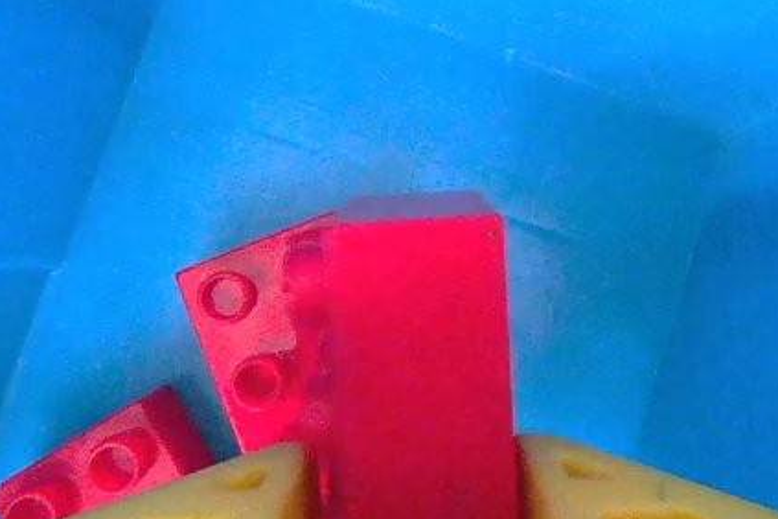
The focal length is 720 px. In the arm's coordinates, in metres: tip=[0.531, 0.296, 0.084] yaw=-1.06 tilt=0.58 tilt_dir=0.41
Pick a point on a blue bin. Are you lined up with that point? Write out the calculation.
Blue bin: pixel (151, 11)
Spot straight below the gripper: (417, 473)
Gap right in the image ≈ -0.049 m
Gap up in the image ≈ 0.082 m
Image right, in the arm's axes = (cos(yaw), sin(yaw)) = (cos(-1.06), sin(-1.06)) = (0.489, -0.872)
Image up, in the arm's axes = (-sin(yaw), cos(yaw)) = (0.872, 0.489)
Move = gap right × image right + gap up × image up = -0.049 × (0.489, -0.872) + 0.082 × (0.872, 0.489) = (0.048, 0.083) m
New position = tip + move = (0.531, 0.296) + (0.048, 0.083) = (0.579, 0.379) m
Distance to move = √(0.048² + 0.083²) = 0.096 m
Lined up (within 0.02 m)? 0.096 ≥ 0.02, so no
